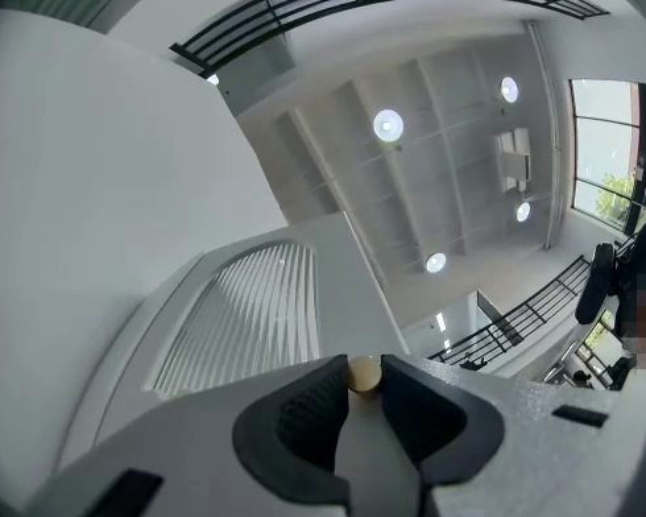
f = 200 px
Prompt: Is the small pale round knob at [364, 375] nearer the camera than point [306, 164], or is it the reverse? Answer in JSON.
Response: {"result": "small pale round knob at [364, 375]"}

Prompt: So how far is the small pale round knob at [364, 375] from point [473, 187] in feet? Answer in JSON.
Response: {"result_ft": 18.8}

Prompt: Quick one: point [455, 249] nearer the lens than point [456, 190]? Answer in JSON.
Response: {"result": false}

